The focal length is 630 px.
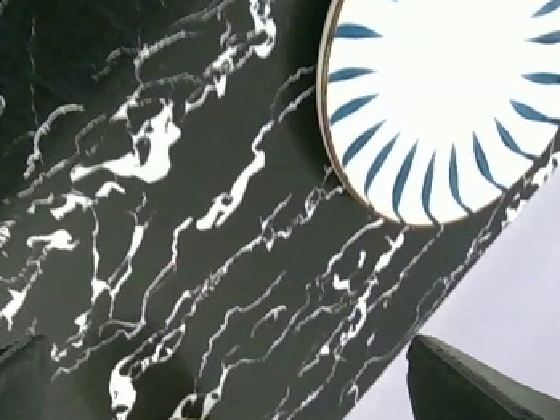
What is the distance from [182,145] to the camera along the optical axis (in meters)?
0.312

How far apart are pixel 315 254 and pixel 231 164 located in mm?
87

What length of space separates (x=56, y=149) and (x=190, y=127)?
2.58 inches

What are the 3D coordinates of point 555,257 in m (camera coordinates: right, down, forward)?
(0.212, 0.037, 0.498)

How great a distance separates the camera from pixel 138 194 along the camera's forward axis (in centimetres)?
30.8

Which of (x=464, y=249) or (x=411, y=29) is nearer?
(x=411, y=29)

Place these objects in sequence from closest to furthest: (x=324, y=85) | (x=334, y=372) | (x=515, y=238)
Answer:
(x=324, y=85), (x=334, y=372), (x=515, y=238)

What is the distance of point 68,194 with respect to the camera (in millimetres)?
289

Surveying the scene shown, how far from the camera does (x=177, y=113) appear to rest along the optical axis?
304 millimetres

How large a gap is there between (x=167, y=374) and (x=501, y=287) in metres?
0.280

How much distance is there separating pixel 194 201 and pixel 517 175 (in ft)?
0.734

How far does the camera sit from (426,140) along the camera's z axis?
15.24 inches

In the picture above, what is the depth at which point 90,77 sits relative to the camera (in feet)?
0.906

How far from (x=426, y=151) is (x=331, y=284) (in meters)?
0.100

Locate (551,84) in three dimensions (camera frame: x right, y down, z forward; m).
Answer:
(0.172, -0.079, 0.420)

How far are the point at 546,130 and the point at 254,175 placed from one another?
0.208m

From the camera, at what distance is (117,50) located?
0.914 ft

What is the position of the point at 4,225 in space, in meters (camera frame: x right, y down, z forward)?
(-0.125, 0.007, 0.277)

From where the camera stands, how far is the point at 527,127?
1.393 ft

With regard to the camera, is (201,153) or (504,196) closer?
(201,153)

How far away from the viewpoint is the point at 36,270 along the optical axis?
0.961 ft

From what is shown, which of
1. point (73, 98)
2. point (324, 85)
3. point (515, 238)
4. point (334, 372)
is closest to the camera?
point (73, 98)

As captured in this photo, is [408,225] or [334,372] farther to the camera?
[334,372]
